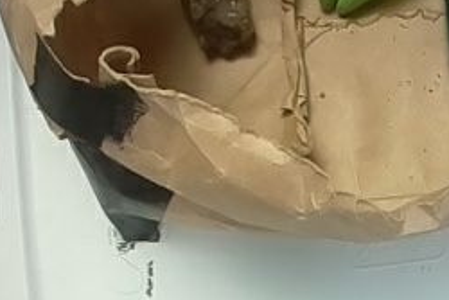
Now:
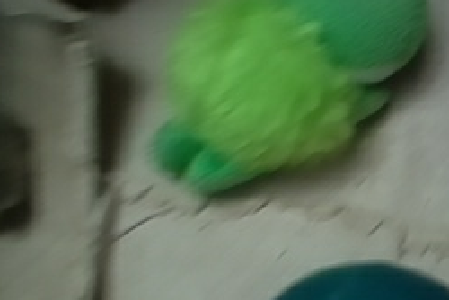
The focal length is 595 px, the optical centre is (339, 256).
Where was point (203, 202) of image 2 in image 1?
[348, 20]
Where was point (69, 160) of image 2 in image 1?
[282, 3]
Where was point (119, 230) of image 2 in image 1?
[307, 42]
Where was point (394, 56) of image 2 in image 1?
out of view
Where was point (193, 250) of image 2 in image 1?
[347, 45]
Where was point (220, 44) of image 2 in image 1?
out of view
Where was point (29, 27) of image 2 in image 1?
out of view
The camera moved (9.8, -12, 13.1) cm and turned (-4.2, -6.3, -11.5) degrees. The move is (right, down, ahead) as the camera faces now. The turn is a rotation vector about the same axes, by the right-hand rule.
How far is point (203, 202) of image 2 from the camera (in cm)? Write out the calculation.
Match in image 1: (348, 20)
Lens distortion: small
With the camera's turn undone = (348, 20) rotated by (4.2, 6.3, 11.5) degrees = (469, -22)
Parallax in x = 469 - 203 = 266 px
Pixels from centre = 469 - 339 = 130 px
Depth = (focal length * move right - pixels from centre * move ahead) / parallax = (595 * 9.8 - 130 * 13.1) / 266 = (5831 - 1703) / 266 = 4128 / 266 = 15.5 cm
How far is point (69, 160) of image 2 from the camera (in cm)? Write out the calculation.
Match in image 1: (282, 3)
Lens distortion: too large to triangulate
Depth: about 15.3 cm
